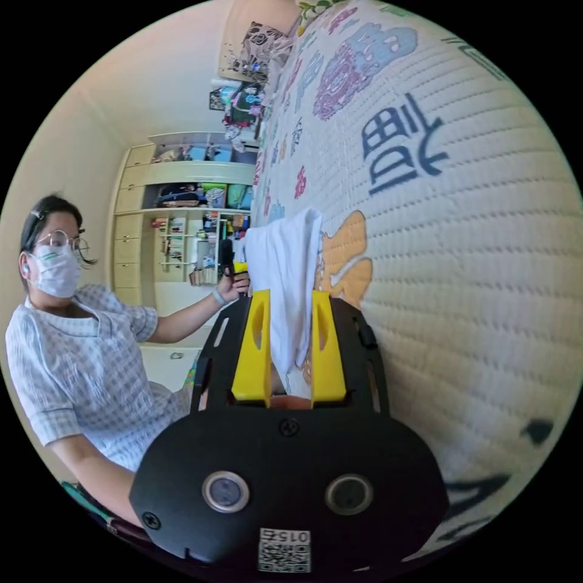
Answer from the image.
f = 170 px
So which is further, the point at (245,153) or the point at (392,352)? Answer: point at (245,153)
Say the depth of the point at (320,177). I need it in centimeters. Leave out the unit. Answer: 15
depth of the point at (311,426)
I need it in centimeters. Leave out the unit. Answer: 4
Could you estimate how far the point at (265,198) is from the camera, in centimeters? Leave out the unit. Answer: 46
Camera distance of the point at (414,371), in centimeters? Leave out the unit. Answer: 7
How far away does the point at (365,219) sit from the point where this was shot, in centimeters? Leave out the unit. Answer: 10
